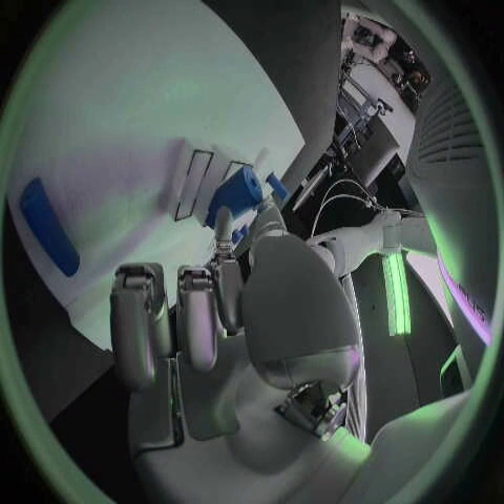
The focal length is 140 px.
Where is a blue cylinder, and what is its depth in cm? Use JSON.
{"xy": [240, 193], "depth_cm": 11.0}
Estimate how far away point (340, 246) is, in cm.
33.0
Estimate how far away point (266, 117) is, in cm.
12.1
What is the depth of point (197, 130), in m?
0.081
